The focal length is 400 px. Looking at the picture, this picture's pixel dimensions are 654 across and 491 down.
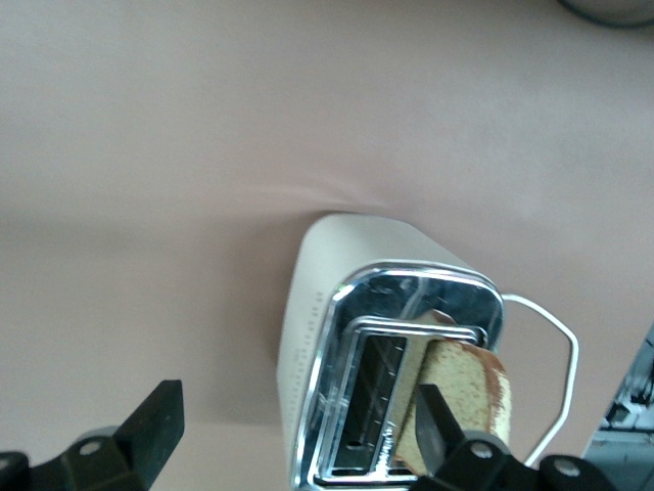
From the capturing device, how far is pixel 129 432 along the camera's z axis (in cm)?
11.4

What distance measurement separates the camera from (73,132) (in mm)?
371

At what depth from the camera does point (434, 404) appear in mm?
129

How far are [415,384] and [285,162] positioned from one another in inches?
9.92

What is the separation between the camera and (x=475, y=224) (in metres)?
0.484

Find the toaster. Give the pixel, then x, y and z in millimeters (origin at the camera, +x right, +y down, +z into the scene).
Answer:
[337,308], at (6, 44, 284)

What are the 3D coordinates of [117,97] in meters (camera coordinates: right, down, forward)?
(-0.200, -0.141, 0.369)

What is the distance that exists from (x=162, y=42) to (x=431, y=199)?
321mm

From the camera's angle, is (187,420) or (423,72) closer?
(423,72)

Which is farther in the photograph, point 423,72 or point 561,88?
point 561,88

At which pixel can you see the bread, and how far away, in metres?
[464, 394], 0.290 metres

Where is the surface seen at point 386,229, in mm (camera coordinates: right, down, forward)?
(55, -17, 385)

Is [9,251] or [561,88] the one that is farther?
[561,88]

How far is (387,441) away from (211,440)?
283mm

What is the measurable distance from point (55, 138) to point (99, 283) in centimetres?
15.1

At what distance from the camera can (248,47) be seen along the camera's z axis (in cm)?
37.7

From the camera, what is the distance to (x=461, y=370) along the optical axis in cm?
29.4

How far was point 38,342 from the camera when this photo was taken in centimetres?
42.7

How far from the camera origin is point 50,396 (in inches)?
17.68
